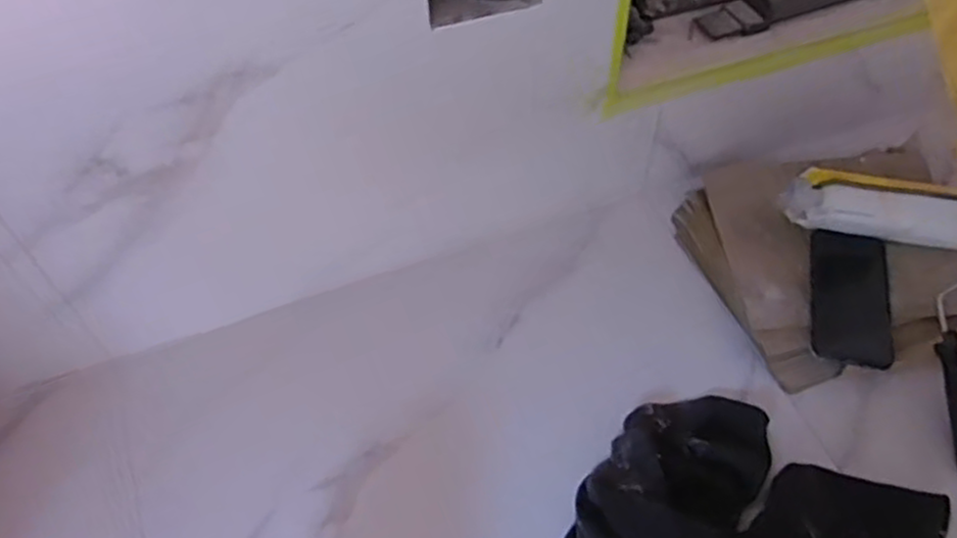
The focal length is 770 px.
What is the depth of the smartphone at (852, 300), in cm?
82.0
